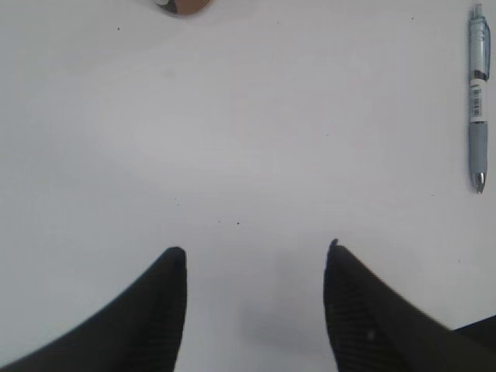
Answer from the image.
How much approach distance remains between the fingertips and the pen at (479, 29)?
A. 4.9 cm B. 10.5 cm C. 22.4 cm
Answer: C.
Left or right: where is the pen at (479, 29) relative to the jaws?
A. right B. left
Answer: A.
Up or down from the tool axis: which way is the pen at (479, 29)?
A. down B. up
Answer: B.
